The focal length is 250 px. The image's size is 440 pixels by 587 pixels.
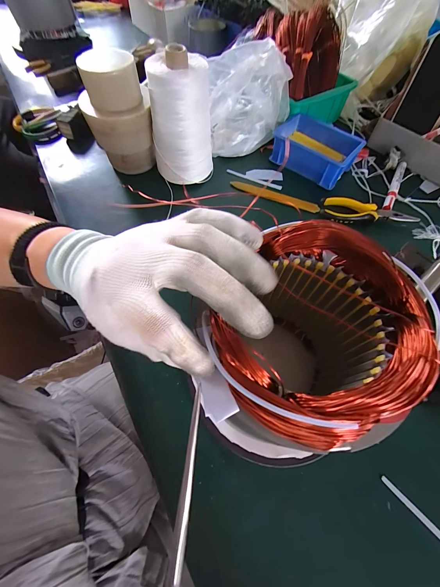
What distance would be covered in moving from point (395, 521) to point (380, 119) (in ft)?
2.09

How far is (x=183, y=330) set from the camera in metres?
0.13

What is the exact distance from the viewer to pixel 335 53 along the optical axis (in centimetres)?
51.5

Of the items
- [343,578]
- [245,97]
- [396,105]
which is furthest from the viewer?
[396,105]

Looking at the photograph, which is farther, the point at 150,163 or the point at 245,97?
the point at 150,163

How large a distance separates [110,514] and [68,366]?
1.276 feet

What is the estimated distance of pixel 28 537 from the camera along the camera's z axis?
197mm

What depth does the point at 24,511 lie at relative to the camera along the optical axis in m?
0.20

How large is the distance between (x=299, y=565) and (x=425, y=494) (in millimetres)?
142

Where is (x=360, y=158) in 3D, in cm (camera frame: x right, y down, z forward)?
(28.7, -27.6, 50.3)

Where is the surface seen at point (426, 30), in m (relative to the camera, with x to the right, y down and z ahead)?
(0.399, -0.509, 0.475)

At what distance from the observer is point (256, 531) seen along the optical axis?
23.3 centimetres

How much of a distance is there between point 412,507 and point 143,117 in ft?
1.94

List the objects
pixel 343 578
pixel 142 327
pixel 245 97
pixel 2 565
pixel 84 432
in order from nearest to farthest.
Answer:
pixel 142 327
pixel 2 565
pixel 343 578
pixel 84 432
pixel 245 97

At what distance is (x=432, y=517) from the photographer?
236mm

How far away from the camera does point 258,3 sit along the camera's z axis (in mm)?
541

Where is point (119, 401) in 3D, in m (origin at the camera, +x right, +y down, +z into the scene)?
(-0.181, 0.195, 0.443)

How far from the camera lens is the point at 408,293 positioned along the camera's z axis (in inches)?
6.24

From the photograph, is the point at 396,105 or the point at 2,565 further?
the point at 396,105

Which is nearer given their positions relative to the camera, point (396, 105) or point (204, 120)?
point (204, 120)

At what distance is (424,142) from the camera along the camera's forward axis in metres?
0.46

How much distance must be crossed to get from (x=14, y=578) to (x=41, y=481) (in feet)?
0.21

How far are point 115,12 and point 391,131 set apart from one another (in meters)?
1.02
